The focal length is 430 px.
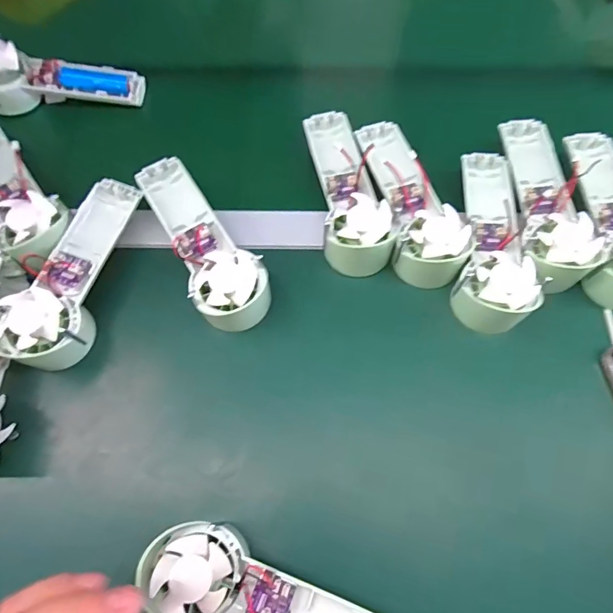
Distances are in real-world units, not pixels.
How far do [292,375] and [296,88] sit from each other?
4.041 feet

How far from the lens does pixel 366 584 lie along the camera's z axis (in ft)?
1.24

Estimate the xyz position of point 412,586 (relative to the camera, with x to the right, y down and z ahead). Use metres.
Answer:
(0.097, 0.257, 0.377)

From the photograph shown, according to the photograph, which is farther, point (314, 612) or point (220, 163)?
point (220, 163)

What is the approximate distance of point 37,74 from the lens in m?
0.49

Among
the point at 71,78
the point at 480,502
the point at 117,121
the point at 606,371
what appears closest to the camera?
the point at 606,371

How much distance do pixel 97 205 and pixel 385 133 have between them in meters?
0.28

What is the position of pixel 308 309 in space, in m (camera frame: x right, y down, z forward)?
(0.002, 0.004, 0.402)

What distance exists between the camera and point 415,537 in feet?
1.29

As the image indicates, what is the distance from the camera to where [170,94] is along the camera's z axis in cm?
102.0

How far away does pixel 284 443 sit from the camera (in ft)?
1.26

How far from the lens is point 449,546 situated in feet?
1.27

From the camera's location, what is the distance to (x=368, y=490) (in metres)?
0.40

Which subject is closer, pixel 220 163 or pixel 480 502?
pixel 480 502

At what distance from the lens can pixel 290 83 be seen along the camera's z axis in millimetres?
1336

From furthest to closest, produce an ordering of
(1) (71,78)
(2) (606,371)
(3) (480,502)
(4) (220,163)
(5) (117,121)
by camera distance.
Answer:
(4) (220,163), (5) (117,121), (1) (71,78), (3) (480,502), (2) (606,371)

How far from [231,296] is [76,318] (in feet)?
0.41

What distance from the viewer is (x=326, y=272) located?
0.41 meters

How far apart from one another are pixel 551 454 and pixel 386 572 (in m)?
0.19

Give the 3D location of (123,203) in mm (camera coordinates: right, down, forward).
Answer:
(-167, -93, 400)

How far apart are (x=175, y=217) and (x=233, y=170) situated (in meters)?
0.93

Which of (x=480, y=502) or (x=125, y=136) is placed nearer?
(x=480, y=502)

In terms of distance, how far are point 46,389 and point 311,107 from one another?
1339mm
